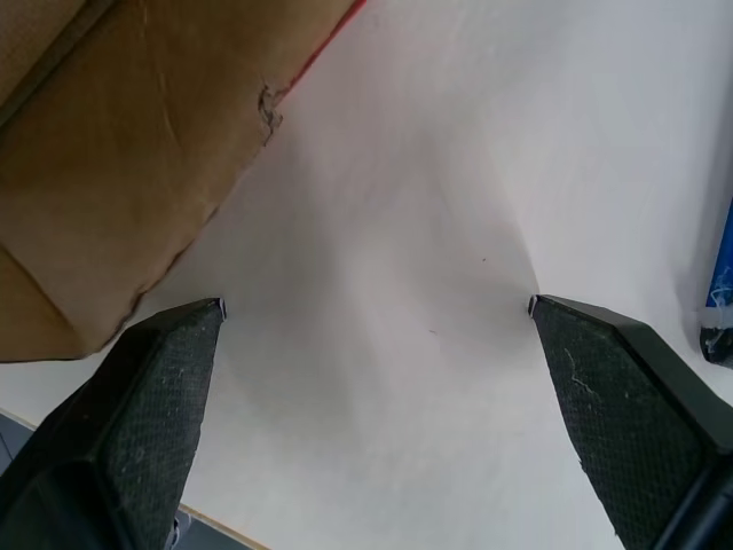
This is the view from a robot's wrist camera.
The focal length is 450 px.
The distance from the camera to pixel x=270, y=84 is 8 cm.
The range from the camera to pixel x=269, y=103 is 9 cm.
In camera coordinates, pixel x=274, y=305 has a depth of 10 cm.
The camera sees pixel x=679, y=275 at a depth of 11 cm.
From the lens, pixel x=427, y=227 is about 10 cm away.
In camera coordinates, pixel x=407, y=485 has a depth of 11 cm.
The z-distance from the camera to pixel x=339, y=448 is 11 cm.
